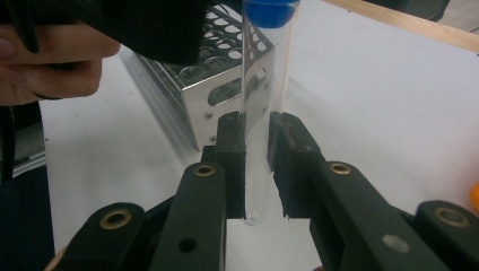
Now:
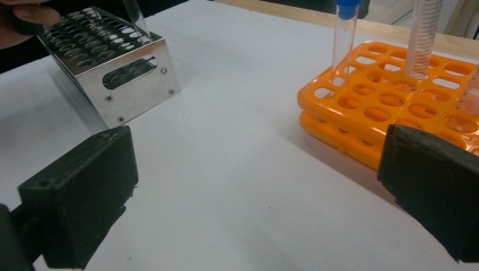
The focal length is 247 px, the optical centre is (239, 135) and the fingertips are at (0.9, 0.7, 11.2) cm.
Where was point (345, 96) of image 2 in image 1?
out of view
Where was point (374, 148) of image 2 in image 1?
out of view
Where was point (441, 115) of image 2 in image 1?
out of view
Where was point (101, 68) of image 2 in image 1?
[211, 81]
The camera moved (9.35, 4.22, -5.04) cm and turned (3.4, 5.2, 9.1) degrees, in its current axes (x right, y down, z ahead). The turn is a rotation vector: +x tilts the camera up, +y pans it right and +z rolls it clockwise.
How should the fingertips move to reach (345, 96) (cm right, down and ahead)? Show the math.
In image 1: out of view, so can't triangulate
Depth by eye ~ 20.2 cm
Right of the camera = (x - centre x) * depth / focal length = (345 - 239) * 20.2 / 247 = 8.7 cm
Down from the camera = (y - centre y) * depth / focal length = (96 - 135) * 20.2 / 247 = -3.2 cm
From the fingertips = (right, down, depth) - fingertips = (8.7, -3.2, 20.2) - (0.9, 0.7, 11.2) = (7.8, -3.9, 9.0) cm
Between the fingers? no
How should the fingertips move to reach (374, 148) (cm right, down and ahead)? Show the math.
In image 1: out of view, so can't triangulate
Depth by eye ~ 18.5 cm
Right of the camera = (x - centre x) * depth / focal length = (374 - 239) * 18.5 / 247 = 10.1 cm
Down from the camera = (y - centre y) * depth / focal length = (148 - 135) * 18.5 / 247 = 1.0 cm
From the fingertips = (right, down, depth) - fingertips = (10.1, 1.0, 18.5) - (0.9, 0.7, 11.2) = (9.2, 0.3, 7.3) cm
Between the fingers? no
